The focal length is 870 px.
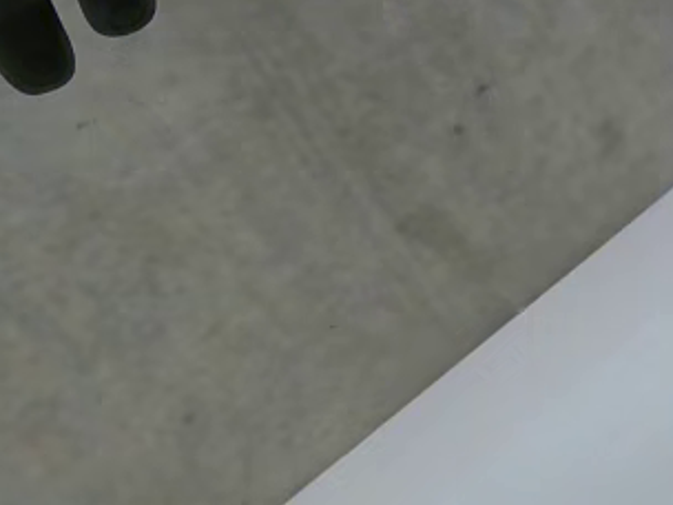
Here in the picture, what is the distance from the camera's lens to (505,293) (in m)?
0.720

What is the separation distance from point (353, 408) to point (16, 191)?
299 mm

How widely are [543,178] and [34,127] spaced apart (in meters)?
0.401

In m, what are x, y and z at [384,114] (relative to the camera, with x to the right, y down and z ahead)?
(0.038, -0.109, 0.695)

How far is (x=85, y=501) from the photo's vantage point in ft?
2.109

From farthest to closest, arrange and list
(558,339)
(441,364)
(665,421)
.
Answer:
(441,364)
(558,339)
(665,421)

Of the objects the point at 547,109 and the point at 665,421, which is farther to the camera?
the point at 547,109

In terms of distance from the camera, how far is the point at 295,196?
0.678 metres

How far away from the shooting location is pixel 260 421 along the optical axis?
673 millimetres

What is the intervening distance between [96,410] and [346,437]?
0.630ft

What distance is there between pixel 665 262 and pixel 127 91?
0.407 meters

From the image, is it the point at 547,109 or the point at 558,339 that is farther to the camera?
the point at 547,109

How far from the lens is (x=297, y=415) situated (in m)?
0.680

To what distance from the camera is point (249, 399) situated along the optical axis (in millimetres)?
671

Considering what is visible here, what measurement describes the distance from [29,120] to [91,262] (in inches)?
4.30

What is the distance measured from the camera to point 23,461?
63.3 cm

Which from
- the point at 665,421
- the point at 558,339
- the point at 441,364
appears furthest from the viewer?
the point at 441,364

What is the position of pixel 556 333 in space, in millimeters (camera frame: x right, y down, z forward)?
(159, 59, 619)

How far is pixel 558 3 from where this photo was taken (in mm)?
729

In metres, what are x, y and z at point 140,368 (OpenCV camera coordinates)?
(-0.145, 0.087, 0.652)

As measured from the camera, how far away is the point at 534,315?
688 mm

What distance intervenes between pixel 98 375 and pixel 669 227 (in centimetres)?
45.0

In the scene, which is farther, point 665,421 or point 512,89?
point 512,89
